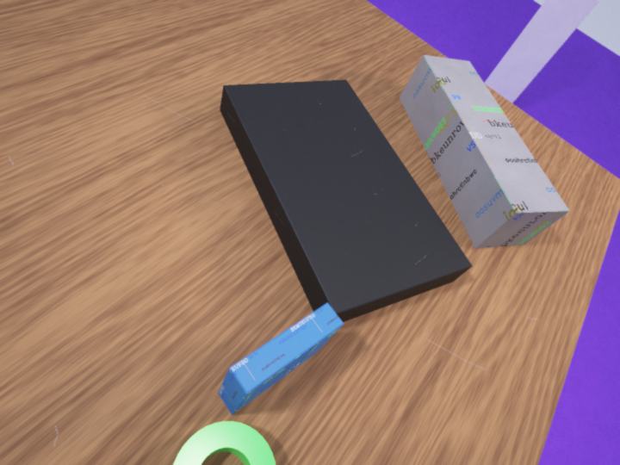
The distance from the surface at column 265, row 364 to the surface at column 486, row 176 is 292 millimetres.
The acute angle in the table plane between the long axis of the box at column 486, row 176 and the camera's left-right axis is 76°.
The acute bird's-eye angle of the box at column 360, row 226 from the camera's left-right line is 65°.
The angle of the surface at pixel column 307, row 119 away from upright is 90°.
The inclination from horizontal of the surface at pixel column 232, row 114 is 89°.
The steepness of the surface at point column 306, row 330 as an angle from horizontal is 0°.
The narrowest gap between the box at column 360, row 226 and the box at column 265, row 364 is 15 millimetres.
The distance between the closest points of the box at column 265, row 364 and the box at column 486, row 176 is 212 millimetres.
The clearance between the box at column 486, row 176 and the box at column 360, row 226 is 51 millimetres.
